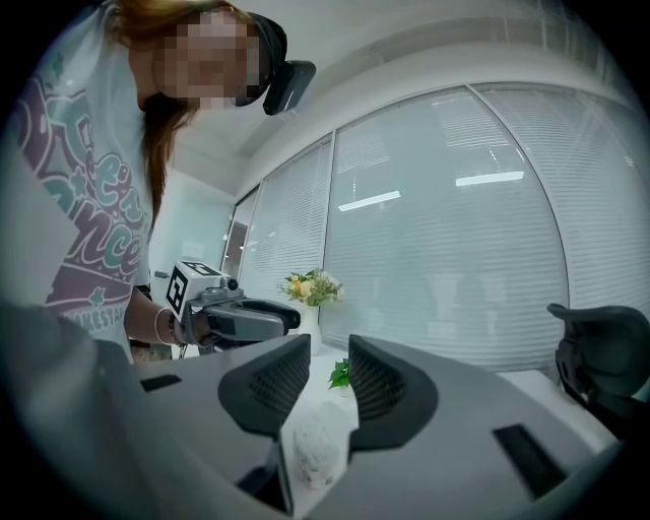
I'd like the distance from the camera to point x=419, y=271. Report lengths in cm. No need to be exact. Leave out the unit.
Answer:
55
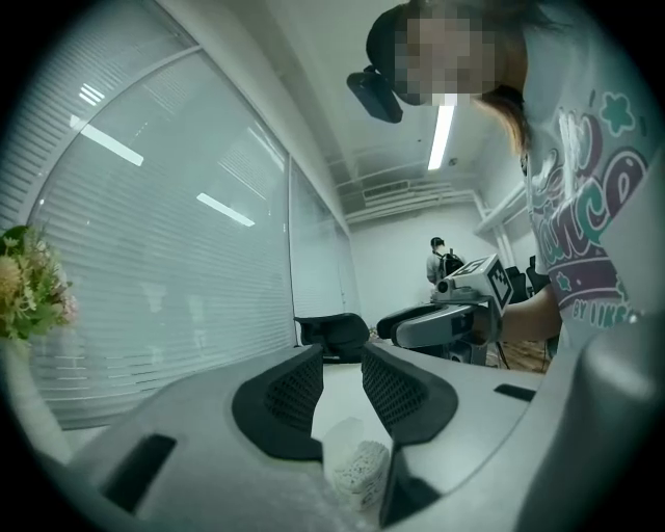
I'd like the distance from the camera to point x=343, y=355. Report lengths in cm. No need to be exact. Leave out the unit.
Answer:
62
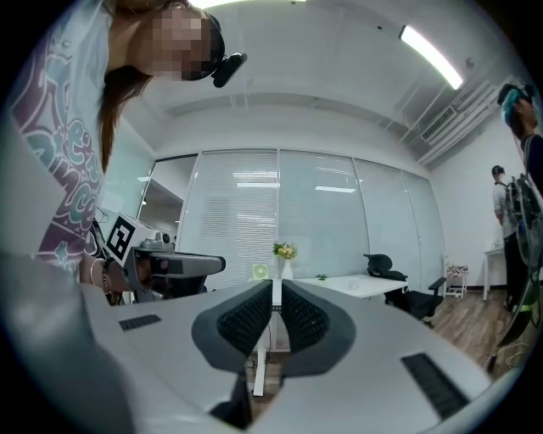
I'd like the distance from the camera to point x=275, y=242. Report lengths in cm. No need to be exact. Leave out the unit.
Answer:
131
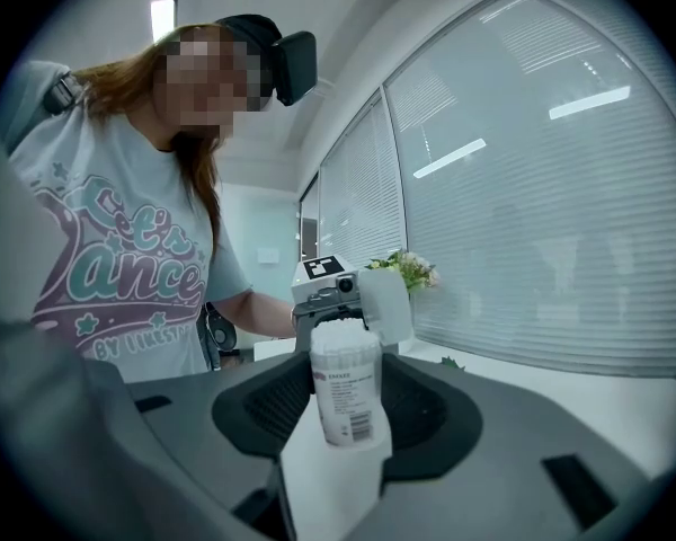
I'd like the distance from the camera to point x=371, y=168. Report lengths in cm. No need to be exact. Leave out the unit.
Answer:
98
